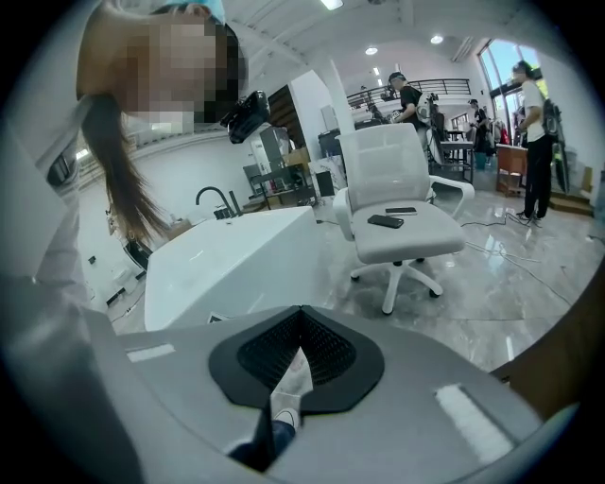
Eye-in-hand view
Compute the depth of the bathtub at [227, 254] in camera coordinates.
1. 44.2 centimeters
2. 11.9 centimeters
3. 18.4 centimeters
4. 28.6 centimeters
1
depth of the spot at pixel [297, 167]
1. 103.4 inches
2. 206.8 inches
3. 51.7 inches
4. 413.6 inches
1
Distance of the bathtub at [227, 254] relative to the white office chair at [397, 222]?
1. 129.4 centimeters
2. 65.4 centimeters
2
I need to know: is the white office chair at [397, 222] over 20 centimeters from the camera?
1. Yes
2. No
1
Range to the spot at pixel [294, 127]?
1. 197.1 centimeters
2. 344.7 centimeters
2
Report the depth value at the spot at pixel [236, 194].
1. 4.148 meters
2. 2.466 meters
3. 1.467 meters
1
